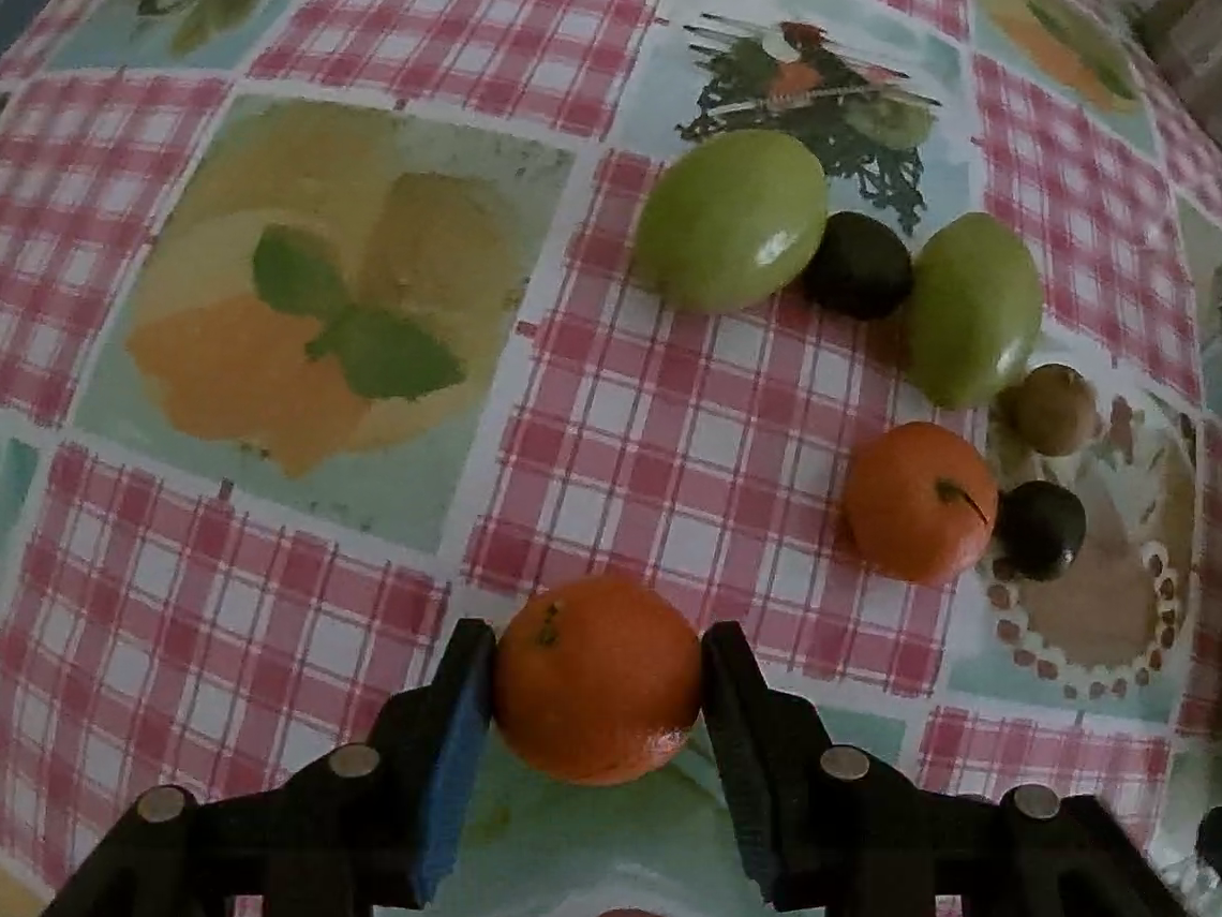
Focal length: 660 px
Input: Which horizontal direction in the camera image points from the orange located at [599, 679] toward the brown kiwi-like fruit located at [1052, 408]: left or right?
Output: right
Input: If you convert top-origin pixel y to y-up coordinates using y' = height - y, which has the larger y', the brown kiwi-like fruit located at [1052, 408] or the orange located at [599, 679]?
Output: the brown kiwi-like fruit
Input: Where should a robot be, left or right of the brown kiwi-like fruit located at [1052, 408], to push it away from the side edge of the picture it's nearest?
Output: right
